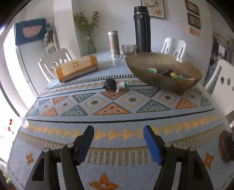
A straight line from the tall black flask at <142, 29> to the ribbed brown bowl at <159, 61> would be 28.1 centimetres long.
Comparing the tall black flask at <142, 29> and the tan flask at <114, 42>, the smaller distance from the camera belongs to the tall black flask.
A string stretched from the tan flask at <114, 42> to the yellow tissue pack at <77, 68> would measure 34.9 centimetres.
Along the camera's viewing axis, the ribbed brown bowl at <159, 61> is 34.2 centimetres out.
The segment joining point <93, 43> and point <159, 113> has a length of 100.4 centimetres.
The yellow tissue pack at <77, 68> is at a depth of 34.7 centimetres.
